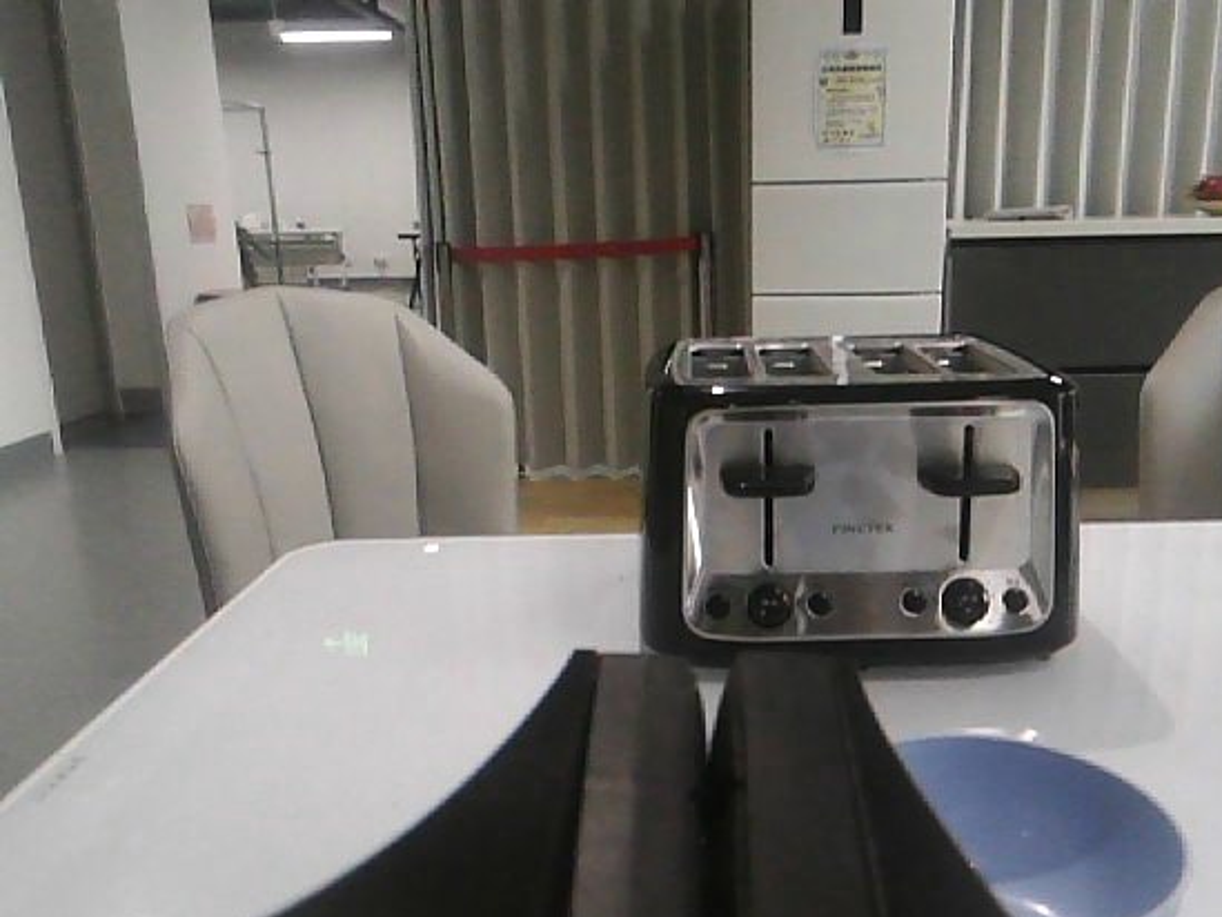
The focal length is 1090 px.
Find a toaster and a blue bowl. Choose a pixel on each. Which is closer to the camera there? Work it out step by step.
Toaster: at (862, 499), depth ≈ 63.4 cm
Blue bowl: at (1076, 851), depth ≈ 43.5 cm
Compare the depths: 43.5 < 63.4
Closer: blue bowl
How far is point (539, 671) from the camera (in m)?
0.672
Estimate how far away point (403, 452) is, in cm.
161.8
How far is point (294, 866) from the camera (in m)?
0.478
